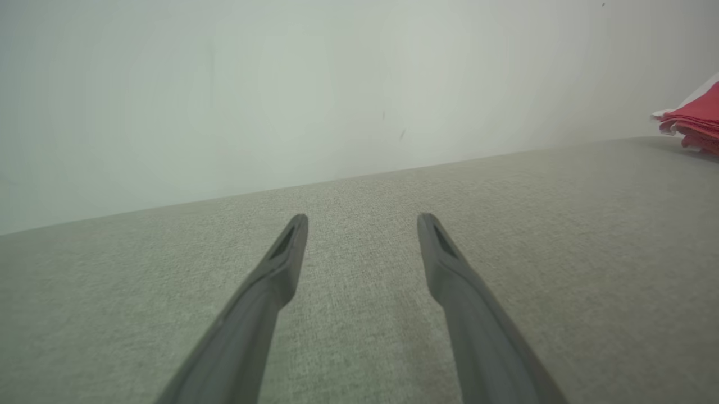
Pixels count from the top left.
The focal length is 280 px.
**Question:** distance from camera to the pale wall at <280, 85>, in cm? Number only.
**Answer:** 38.4

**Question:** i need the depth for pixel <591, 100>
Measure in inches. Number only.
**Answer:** 21.5

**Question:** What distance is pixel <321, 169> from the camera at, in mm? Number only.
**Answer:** 455

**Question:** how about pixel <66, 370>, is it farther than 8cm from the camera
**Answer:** Yes

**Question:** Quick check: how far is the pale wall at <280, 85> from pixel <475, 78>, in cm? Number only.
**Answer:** 32.3

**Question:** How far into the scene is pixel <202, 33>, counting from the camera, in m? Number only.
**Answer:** 0.334

